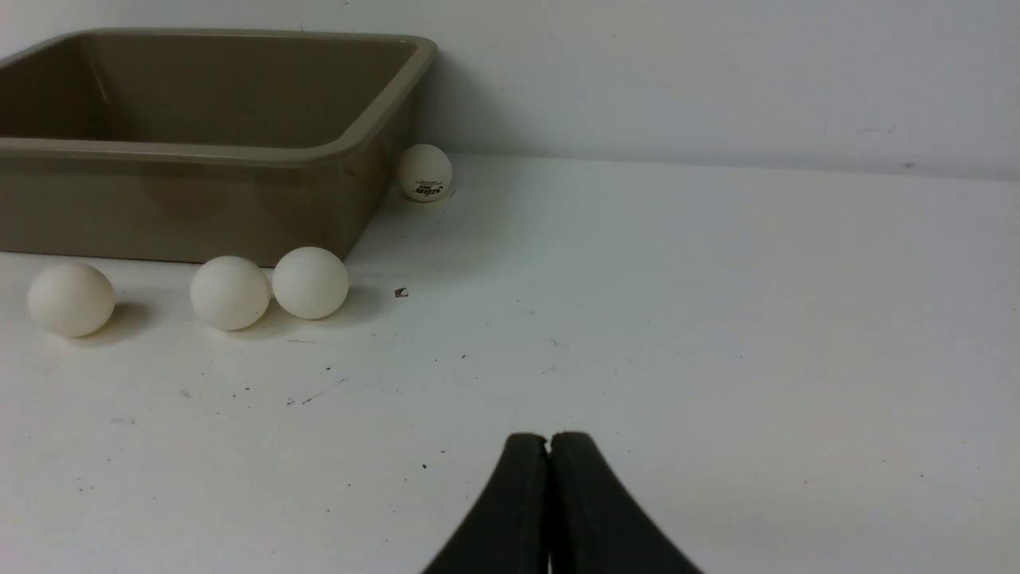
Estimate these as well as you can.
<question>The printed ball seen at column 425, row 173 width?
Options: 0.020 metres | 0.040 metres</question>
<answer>0.040 metres</answer>
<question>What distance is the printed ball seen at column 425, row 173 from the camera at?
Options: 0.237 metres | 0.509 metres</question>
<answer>0.509 metres</answer>
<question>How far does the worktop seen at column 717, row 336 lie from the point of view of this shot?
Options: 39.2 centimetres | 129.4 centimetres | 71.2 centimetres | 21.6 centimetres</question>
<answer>39.2 centimetres</answer>
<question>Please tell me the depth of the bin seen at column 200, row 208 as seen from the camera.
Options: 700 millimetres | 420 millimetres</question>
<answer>420 millimetres</answer>
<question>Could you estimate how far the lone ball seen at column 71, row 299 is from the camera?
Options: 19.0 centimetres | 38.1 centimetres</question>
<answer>38.1 centimetres</answer>
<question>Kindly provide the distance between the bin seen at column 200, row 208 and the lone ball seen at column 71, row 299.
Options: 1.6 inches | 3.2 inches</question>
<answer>3.2 inches</answer>
